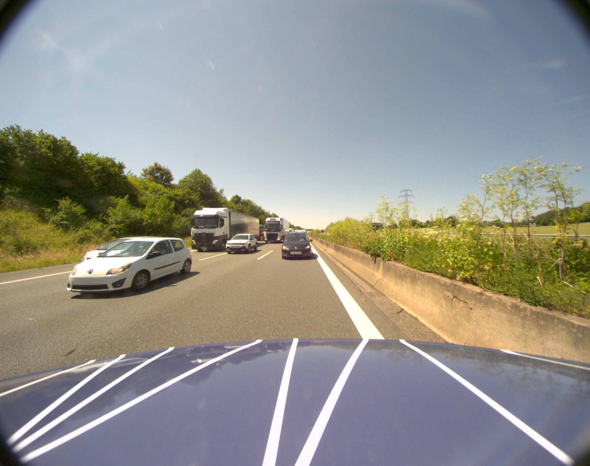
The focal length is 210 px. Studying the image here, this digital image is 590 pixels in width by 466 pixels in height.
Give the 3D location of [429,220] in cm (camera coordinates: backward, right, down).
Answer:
(-592, 381, -42)

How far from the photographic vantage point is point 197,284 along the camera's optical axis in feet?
23.1

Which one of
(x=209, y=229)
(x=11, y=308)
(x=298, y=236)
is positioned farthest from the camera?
(x=209, y=229)

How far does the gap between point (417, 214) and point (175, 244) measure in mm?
8078

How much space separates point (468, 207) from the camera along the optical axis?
3558 millimetres

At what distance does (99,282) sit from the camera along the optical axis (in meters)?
5.11

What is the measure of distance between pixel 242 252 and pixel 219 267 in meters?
7.93

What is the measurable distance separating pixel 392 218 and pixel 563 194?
319 cm

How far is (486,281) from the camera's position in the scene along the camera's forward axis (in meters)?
2.50

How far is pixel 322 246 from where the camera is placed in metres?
21.3

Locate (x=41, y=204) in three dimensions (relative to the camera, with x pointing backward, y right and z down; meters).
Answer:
(-18.63, -22.87, -2.79)

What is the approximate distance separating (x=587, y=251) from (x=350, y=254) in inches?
271

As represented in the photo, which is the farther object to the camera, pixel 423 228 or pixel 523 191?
pixel 423 228

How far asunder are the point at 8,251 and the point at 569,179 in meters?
22.6

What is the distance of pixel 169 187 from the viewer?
3840 centimetres

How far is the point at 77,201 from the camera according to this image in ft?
70.9

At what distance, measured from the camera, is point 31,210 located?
57.2 ft

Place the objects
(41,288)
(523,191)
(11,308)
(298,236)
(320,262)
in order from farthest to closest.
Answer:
1. (298,236)
2. (320,262)
3. (41,288)
4. (11,308)
5. (523,191)

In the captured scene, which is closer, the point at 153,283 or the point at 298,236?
the point at 153,283

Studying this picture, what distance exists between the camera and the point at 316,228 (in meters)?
47.2

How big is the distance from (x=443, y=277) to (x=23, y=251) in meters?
21.4

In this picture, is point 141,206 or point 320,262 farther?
point 141,206

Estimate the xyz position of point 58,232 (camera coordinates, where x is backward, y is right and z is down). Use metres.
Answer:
(-16.54, -18.97, -0.25)
